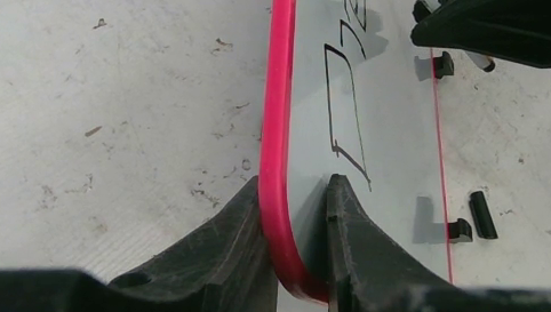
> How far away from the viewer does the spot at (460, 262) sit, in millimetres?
roughly 395 millimeters
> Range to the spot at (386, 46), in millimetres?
roughly 249 millimeters
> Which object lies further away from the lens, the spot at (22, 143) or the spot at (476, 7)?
the spot at (22, 143)
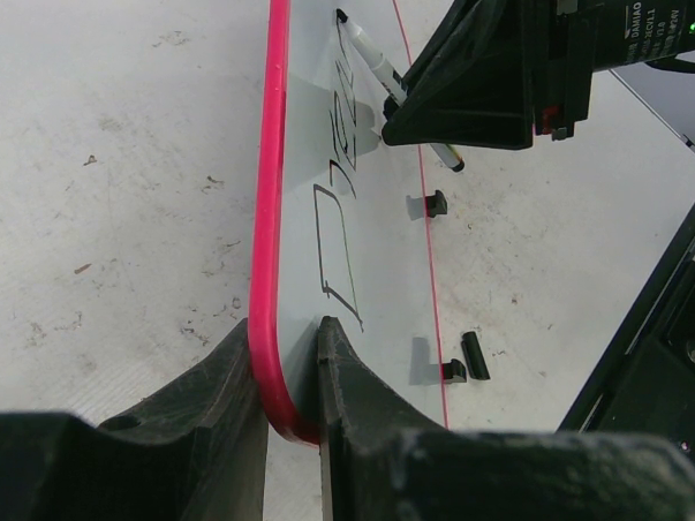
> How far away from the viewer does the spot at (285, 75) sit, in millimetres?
roughly 149 millimeters
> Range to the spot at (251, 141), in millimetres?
roughly 440 millimeters
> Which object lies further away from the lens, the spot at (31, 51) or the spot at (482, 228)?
the spot at (482, 228)
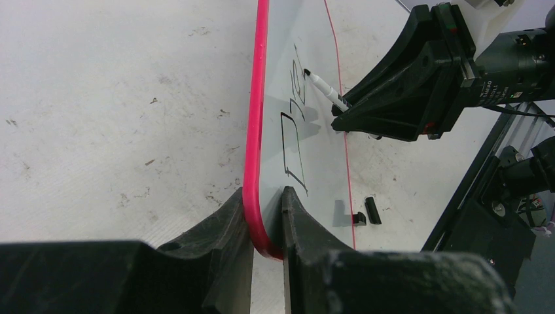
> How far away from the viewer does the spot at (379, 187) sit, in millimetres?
roughly 450 millimeters
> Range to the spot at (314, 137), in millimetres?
roughly 229 millimeters
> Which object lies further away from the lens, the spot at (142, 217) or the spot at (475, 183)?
the spot at (475, 183)
